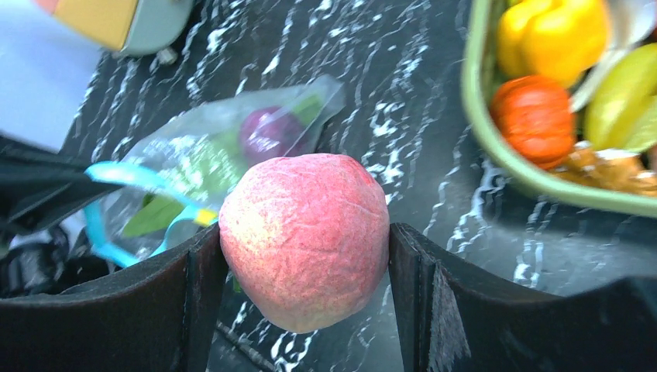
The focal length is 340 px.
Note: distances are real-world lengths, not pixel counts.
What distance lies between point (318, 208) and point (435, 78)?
318mm

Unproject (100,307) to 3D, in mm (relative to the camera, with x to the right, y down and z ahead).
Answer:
(-41, 21, 60)

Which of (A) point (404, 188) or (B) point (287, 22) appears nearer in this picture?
(A) point (404, 188)

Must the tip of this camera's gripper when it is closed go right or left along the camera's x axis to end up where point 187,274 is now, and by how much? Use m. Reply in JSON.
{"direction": "left", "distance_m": 0.034}

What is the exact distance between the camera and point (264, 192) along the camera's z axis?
0.394 ft

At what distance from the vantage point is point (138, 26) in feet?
1.496

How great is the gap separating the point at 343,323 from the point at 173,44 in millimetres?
510

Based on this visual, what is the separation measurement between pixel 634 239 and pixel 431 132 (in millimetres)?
205

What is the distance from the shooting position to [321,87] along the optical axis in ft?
1.423

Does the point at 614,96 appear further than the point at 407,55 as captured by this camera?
No

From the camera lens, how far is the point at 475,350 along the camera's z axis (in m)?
0.070

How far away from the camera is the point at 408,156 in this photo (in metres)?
0.378

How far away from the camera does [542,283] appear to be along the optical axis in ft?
1.025

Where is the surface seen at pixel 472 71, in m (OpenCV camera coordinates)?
(0.086, -0.070, 0.200)

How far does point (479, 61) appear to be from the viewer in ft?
0.657

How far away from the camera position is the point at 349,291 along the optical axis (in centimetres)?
11.9

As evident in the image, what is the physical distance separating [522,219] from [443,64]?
0.187 metres

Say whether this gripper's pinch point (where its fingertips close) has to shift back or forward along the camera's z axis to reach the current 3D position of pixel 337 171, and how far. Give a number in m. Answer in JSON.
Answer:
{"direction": "back", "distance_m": 0.022}

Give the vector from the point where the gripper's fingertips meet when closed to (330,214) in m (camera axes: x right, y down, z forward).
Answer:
(0.009, -0.008, -0.032)

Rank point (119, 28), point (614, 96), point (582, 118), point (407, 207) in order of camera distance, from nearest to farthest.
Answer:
point (614, 96)
point (582, 118)
point (407, 207)
point (119, 28)

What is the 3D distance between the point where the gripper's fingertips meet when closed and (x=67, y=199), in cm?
23.0

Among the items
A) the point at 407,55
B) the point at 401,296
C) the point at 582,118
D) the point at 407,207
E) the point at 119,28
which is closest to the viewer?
the point at 401,296

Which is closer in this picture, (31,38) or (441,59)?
(441,59)

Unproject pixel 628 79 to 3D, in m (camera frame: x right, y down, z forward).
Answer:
(0.228, -0.084, 0.253)

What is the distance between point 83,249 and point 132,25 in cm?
35.2

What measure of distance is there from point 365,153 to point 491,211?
0.150 metres

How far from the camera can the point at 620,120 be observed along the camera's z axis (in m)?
0.251
